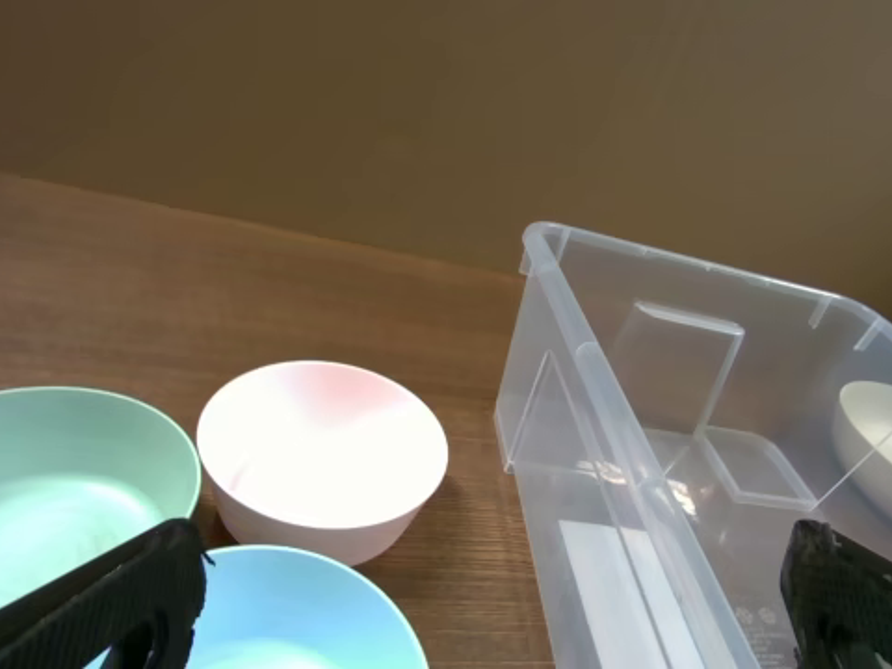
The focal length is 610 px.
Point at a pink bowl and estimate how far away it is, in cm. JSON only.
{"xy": [320, 439], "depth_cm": 34.4}
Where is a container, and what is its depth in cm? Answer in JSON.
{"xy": [725, 407], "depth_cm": 48.1}
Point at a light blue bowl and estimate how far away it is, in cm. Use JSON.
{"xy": [296, 614], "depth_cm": 23.9}
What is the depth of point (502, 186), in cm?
59.6
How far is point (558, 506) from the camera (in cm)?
30.2
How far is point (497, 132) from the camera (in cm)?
56.7
